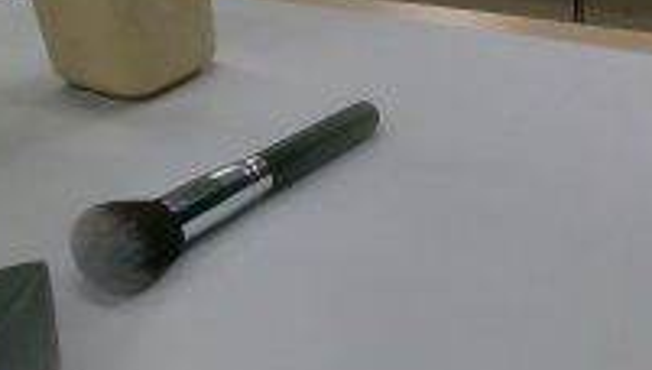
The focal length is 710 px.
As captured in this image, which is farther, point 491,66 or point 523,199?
point 491,66

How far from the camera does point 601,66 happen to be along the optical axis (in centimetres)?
41.4

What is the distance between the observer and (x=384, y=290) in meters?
0.249

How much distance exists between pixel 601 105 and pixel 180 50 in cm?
23.6

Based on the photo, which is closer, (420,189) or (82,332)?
(82,332)

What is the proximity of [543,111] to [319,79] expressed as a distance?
13.1 centimetres

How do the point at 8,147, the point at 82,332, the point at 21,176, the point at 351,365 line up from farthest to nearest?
the point at 8,147, the point at 21,176, the point at 82,332, the point at 351,365

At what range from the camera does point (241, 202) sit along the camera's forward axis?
0.292 meters

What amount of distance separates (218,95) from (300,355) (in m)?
0.220

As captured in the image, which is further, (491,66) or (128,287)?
(491,66)

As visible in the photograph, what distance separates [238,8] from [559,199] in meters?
0.343

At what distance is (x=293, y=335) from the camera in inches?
9.08

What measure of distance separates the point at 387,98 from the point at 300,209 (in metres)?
0.118

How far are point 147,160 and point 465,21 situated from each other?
31.4 cm

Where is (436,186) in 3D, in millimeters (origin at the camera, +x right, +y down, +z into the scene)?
(48, 1, 308)

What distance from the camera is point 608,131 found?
341 mm

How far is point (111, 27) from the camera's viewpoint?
0.383 metres

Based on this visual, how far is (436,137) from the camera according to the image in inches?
13.64

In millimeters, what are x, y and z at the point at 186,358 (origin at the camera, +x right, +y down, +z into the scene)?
(-45, 56, 225)

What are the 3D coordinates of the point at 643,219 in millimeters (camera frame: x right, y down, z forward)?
(126, 14, 276)

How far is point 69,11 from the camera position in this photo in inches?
15.41

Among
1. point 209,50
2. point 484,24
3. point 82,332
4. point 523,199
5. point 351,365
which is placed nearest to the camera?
point 351,365

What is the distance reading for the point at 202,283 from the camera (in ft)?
0.847
